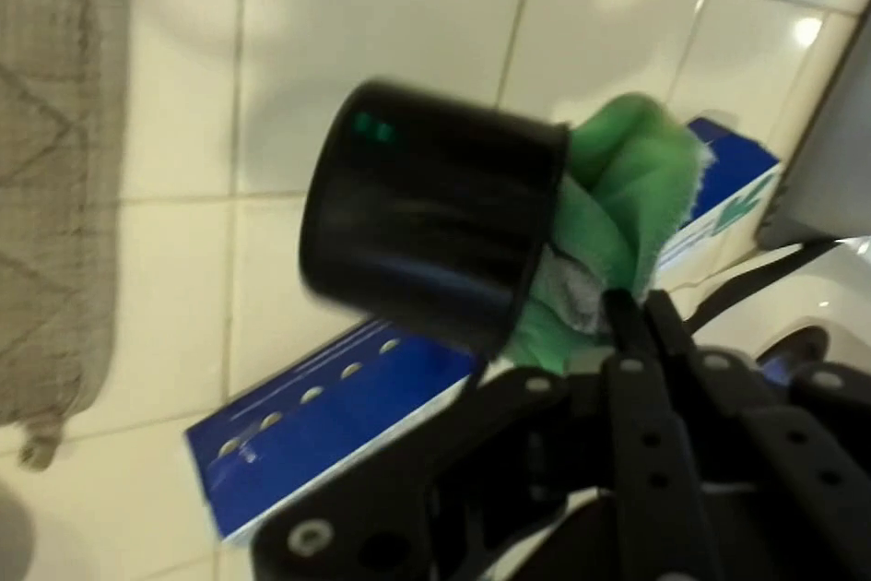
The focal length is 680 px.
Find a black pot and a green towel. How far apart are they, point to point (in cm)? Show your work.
Black pot: at (433, 192), depth ~ 17.1 cm
Green towel: at (638, 158), depth ~ 17.0 cm
Difference across the image ~ 5.2 cm
Depth difference = 17.1 - 17.0 = 0.1 cm
Total distance = sqrt(difference across the image**2 + depth difference**2) = sqrt(5.2**2 + 0.1**2) = 5.2 cm
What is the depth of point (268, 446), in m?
0.299
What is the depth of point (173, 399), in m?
0.304
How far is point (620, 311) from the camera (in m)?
0.153
